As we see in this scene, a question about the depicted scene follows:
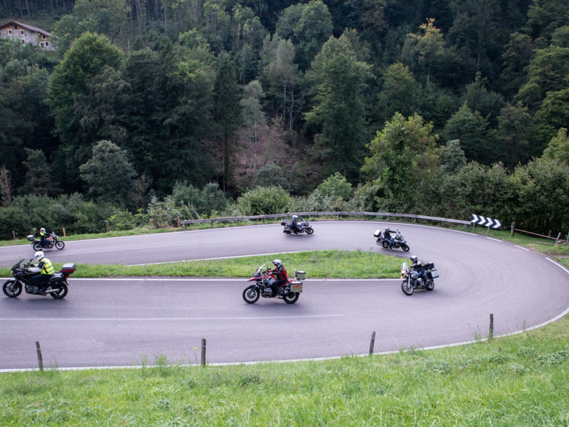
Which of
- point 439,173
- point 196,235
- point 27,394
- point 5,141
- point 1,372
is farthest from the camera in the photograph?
point 5,141

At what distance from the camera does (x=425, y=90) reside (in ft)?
252

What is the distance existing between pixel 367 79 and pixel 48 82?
164 feet

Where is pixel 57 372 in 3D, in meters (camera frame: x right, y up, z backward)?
(-5.34, -3.72, -10.35)

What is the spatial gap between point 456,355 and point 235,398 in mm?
5814

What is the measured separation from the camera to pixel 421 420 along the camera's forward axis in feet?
18.6

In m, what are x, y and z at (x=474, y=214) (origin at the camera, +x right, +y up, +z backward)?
(11.89, -0.06, -27.95)

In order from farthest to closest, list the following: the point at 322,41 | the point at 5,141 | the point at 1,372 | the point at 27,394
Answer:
the point at 322,41 > the point at 5,141 > the point at 1,372 > the point at 27,394

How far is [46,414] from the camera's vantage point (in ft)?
24.0

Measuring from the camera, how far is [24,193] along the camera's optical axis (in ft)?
161

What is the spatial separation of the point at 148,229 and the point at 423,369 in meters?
21.8

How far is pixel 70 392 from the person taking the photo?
8.68 metres

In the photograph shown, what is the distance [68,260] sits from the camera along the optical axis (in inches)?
824

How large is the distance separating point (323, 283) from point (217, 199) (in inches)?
1223

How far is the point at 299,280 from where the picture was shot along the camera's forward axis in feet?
51.9

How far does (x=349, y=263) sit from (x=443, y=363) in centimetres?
1110

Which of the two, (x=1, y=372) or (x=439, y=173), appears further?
(x=439, y=173)

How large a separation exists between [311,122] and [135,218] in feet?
131

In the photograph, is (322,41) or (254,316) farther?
(322,41)

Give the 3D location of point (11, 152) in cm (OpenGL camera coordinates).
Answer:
(-3275, 730, -5283)

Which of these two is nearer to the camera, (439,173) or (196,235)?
(196,235)

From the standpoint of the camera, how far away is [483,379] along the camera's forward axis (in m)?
7.87

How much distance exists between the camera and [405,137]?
33.4m
